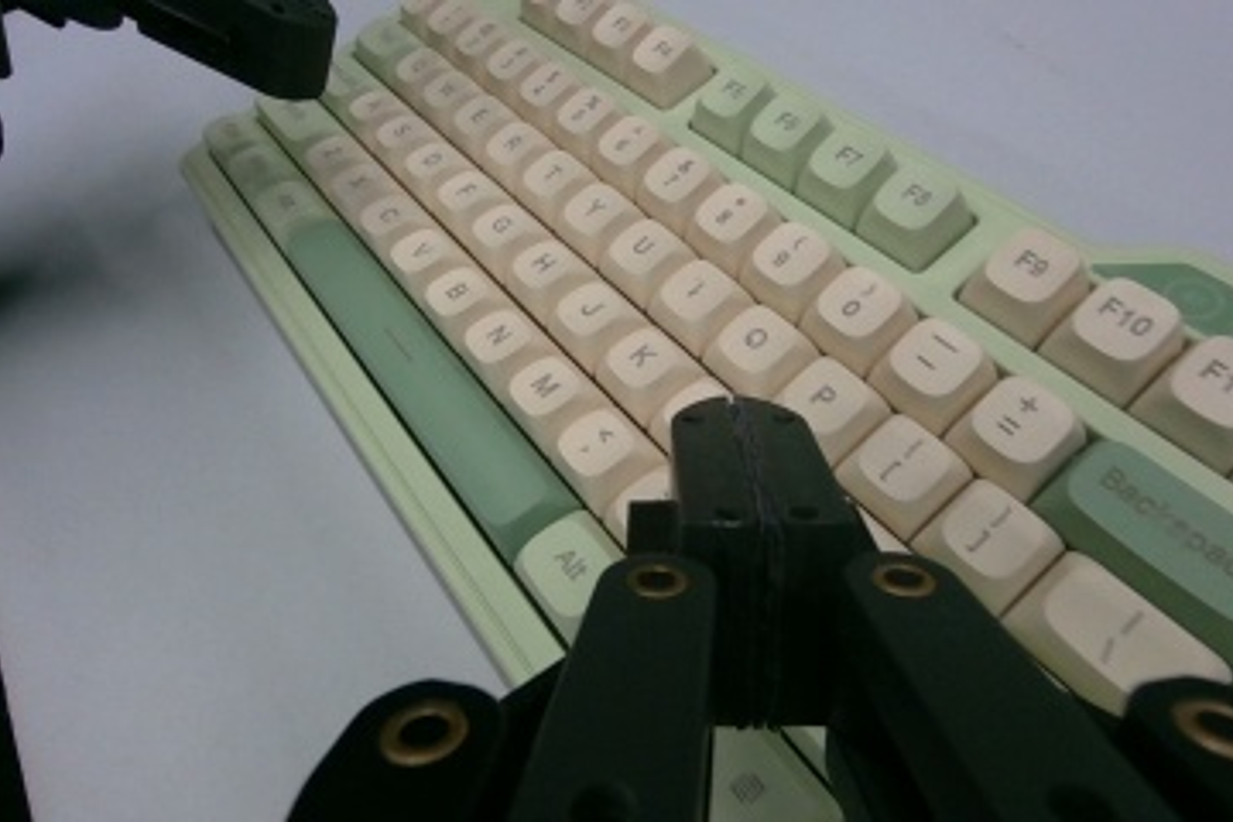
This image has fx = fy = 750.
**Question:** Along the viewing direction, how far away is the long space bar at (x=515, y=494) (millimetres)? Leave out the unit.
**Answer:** 143

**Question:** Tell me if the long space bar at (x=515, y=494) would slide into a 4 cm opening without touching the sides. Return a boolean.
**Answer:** true

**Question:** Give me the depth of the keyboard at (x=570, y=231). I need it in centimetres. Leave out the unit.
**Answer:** 17.9

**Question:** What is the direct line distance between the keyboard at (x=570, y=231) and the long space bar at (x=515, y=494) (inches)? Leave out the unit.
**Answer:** 2.7

